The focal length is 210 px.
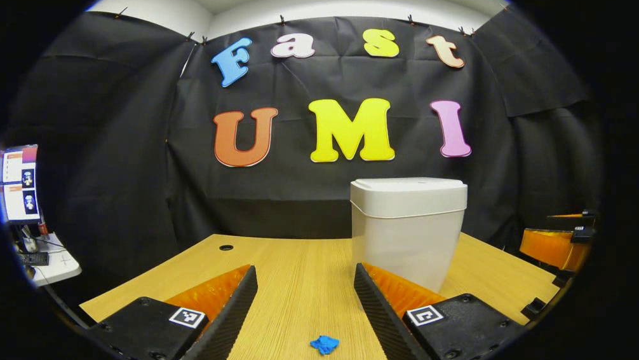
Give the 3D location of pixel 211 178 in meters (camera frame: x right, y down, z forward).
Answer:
(-0.443, -0.009, 0.750)

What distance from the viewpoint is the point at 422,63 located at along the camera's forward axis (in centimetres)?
74.2

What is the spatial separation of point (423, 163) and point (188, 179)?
0.991 metres

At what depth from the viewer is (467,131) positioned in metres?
0.713

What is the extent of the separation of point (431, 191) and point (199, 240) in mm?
903

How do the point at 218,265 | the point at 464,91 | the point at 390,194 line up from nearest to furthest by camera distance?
the point at 390,194 < the point at 218,265 < the point at 464,91

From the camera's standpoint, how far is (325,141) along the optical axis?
30.08 inches

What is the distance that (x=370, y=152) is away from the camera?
760 mm

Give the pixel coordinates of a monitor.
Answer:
(20, 182)

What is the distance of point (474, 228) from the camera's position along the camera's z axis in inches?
28.49

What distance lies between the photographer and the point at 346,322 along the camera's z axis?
275 millimetres

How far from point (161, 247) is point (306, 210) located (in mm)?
693

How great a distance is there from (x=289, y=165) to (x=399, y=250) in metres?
0.570

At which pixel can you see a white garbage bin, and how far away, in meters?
[408,229], 0.266 meters

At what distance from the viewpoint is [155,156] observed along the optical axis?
0.677 meters

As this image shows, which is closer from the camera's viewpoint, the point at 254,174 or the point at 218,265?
the point at 218,265

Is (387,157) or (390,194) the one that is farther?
(387,157)

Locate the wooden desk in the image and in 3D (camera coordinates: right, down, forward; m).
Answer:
(293, 281), at (-0.060, 0.275, 0.428)

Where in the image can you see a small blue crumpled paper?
[324,344]

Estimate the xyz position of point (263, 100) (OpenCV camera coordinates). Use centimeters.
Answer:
(-23.0, -38.0, 77.4)

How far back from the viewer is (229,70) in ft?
2.540
